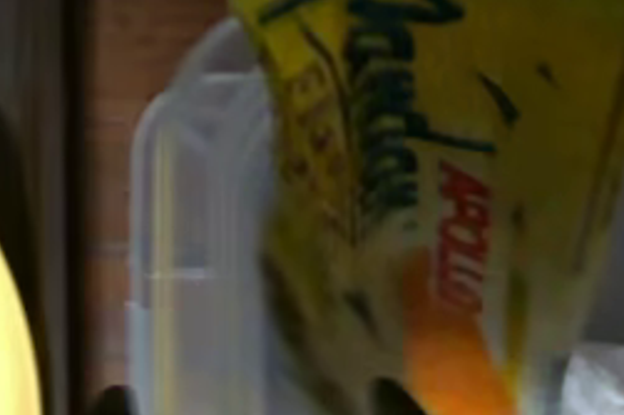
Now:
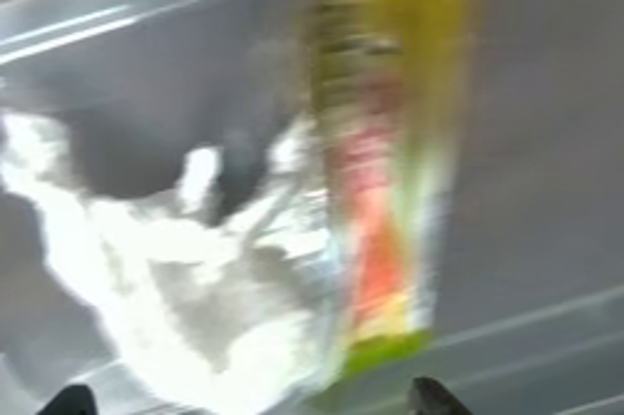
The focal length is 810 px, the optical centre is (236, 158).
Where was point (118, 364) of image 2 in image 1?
out of view
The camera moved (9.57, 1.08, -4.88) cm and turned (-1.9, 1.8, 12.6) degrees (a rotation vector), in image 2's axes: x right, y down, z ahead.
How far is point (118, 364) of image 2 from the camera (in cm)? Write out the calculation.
Same point in image 1: out of view, so can't triangulate
Estimated depth ≈ 23.6 cm
